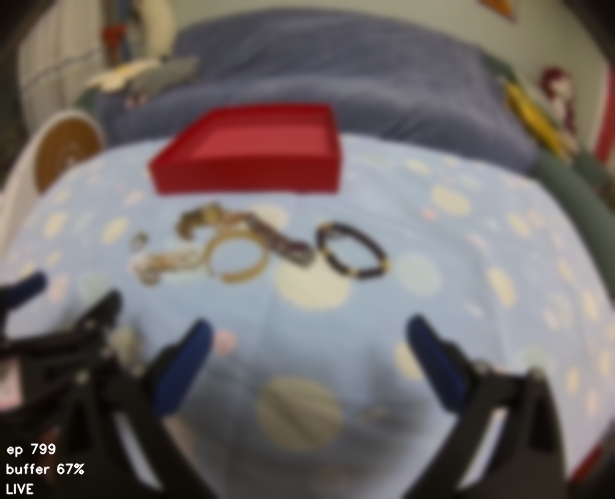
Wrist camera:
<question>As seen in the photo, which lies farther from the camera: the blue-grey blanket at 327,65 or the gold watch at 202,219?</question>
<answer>The blue-grey blanket.</answer>
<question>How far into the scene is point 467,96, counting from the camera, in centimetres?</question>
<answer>~81.8cm.</answer>
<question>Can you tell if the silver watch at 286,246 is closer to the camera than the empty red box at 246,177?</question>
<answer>Yes.</answer>
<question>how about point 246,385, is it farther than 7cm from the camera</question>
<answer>Yes.</answer>
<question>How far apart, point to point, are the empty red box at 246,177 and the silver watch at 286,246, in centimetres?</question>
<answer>~10.6cm.</answer>
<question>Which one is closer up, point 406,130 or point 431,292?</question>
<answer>Point 431,292.</answer>
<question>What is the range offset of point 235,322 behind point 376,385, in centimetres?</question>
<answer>~3.1cm.</answer>
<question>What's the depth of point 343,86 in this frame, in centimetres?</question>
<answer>~76.1cm.</answer>
